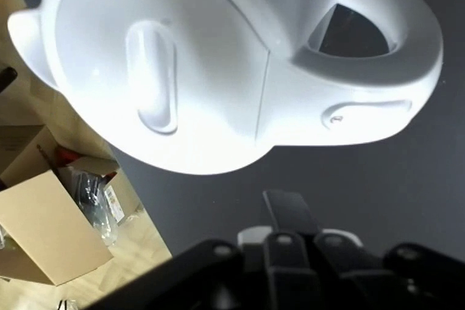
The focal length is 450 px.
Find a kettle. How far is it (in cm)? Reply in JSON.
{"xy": [170, 35], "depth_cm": 17.6}
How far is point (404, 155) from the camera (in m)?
0.41
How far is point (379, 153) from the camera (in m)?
0.41
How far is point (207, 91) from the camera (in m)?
0.19
